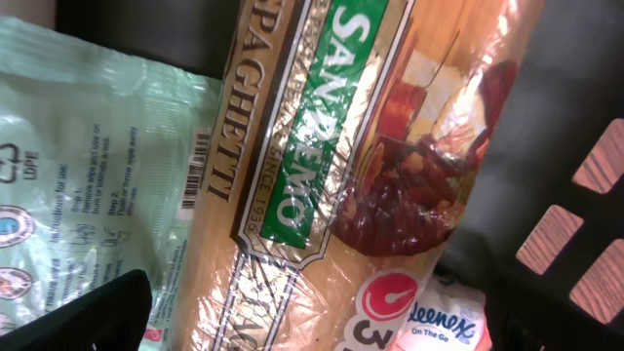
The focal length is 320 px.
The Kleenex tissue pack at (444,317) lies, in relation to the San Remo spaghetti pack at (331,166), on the right side of it in the image.
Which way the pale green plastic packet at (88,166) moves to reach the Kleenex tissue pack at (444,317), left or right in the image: right.
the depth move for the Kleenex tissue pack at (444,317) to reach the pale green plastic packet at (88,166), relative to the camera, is closer
